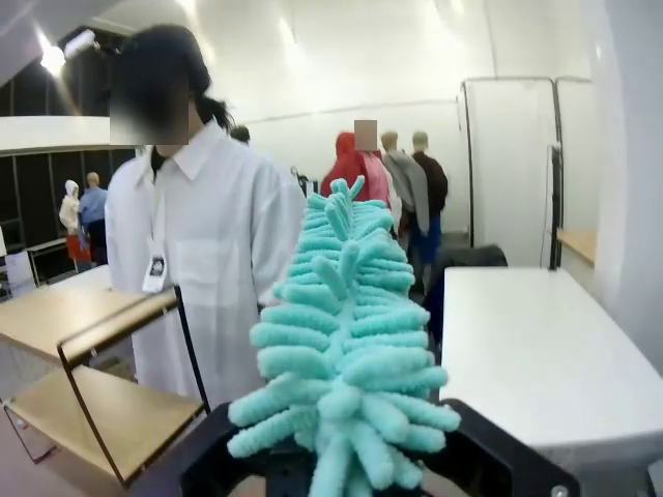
- What depth would a depth sensor at the camera report for the shelf near [93, 311] in meters?
- approximately 0.45 meters
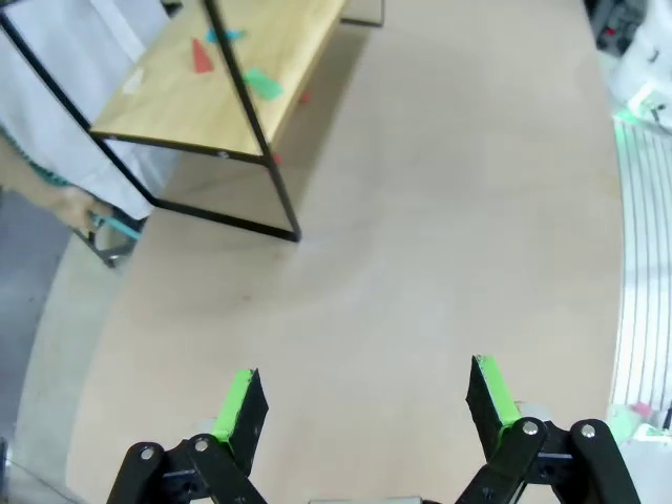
- What depth would a depth sensor at the camera report for the point at [319, 344] in meters?
- approximately 0.38 meters
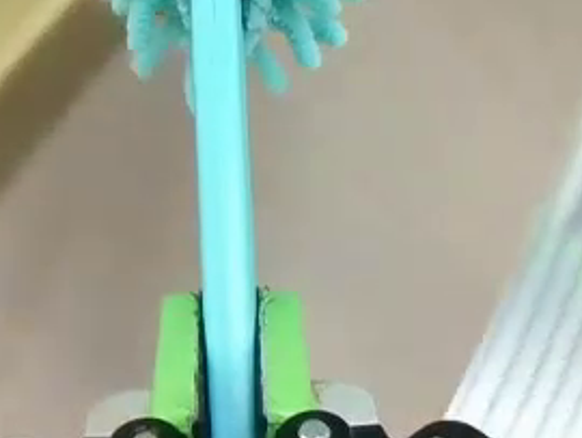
- What depth would a depth sensor at the camera report for the point at [236, 178] in meters?
- approximately 0.14 meters
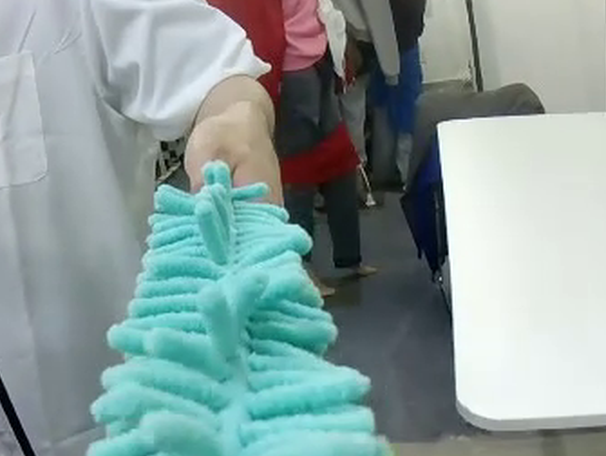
- What depth would a depth sensor at the camera report for the point at [552, 453] in meters?
- approximately 1.56 meters
